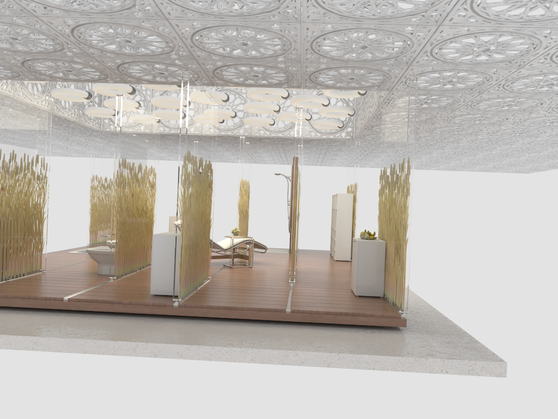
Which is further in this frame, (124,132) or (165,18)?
(124,132)

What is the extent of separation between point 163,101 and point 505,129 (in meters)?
6.57

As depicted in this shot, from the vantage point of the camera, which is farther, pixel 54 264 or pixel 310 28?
pixel 54 264

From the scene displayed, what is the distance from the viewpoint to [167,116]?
35.9 ft

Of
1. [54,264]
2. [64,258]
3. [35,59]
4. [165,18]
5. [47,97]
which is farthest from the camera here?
[64,258]

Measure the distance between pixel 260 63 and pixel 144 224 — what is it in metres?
3.57

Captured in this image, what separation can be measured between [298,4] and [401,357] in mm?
3157

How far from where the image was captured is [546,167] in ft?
52.7

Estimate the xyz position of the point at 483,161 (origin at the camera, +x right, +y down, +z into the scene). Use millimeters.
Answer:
(6303, -1486, 14886)

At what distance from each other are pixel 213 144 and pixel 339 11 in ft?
10.8

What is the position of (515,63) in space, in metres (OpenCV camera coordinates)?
(2.60, -1.61, 5.30)

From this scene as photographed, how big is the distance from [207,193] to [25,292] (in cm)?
252

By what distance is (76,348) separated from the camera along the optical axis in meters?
4.42

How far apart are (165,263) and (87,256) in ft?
14.8

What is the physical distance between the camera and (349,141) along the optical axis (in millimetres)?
11886

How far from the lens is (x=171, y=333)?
15.6 feet

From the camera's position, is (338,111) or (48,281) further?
(338,111)

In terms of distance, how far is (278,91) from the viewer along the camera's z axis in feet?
26.4

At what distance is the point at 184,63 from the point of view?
229 inches

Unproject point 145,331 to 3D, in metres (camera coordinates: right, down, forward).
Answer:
(-1.32, 1.20, 4.78)

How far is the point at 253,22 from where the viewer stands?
443 centimetres

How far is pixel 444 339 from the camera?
16.2ft

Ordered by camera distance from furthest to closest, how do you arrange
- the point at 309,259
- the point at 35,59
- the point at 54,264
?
the point at 309,259, the point at 54,264, the point at 35,59
